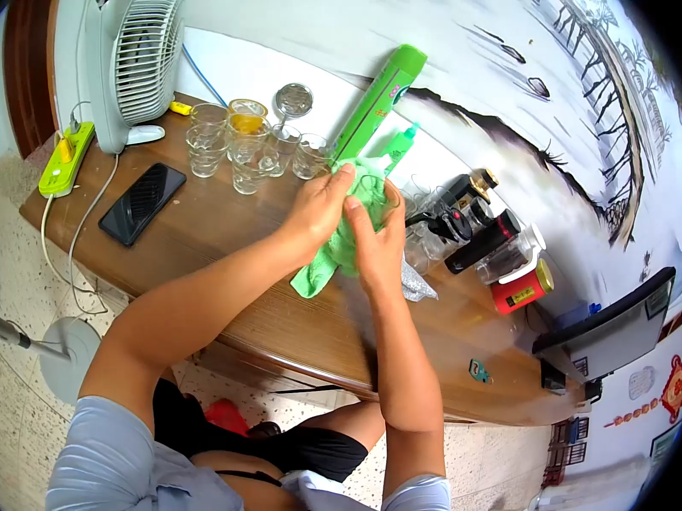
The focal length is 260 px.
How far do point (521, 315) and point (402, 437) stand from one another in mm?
720

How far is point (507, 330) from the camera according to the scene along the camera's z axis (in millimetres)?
671

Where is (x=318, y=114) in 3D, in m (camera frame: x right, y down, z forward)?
(-0.113, -0.803, 1.328)

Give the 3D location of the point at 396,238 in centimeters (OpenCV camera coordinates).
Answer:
(7.1, -2.1, 32.9)

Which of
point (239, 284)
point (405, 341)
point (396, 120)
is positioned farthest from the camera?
point (396, 120)

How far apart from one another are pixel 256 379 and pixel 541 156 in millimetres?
1197

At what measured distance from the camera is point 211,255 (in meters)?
0.35

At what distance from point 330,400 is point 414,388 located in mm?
960

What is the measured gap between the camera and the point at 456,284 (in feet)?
2.11

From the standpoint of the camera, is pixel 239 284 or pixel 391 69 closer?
pixel 239 284

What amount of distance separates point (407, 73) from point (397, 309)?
416 mm

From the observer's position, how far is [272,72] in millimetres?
1317

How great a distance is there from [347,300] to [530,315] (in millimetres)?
836

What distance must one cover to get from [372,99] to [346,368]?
481mm

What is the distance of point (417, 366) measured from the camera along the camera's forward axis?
1.071 feet

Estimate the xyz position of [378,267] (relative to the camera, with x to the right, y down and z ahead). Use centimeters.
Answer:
(4.6, 1.5, 32.0)

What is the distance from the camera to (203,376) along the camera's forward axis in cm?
88.4

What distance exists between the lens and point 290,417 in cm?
98.6

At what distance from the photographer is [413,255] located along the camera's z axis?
633 millimetres

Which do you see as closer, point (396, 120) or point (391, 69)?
point (391, 69)

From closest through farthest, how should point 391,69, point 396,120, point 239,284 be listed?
1. point 239,284
2. point 391,69
3. point 396,120

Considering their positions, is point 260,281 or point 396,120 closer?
point 260,281

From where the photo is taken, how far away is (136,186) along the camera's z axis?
41.3 centimetres
